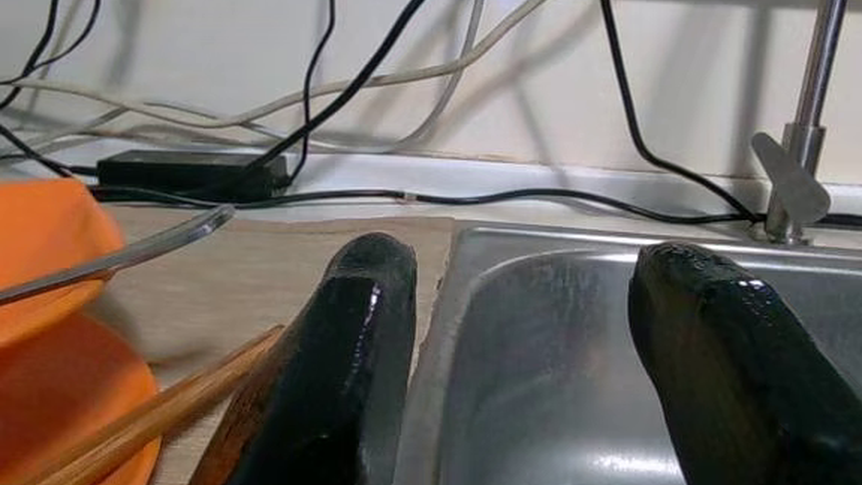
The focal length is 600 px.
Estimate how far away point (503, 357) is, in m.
0.370
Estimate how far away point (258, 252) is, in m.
0.359
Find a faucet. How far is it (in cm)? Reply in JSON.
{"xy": [799, 201], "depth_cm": 41.2}
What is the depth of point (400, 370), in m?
0.081
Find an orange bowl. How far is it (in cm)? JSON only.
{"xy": [54, 228], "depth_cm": 21.4}
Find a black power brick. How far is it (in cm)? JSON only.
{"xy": [204, 175], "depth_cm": 46.0}
